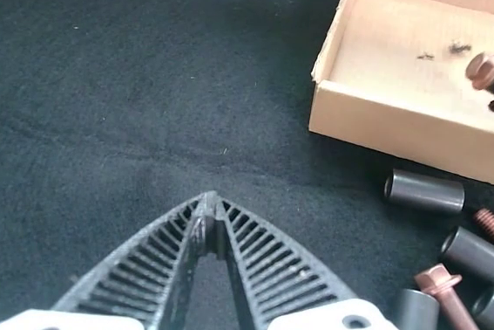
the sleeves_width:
0.6 in
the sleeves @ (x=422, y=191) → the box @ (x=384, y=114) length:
1.6 in
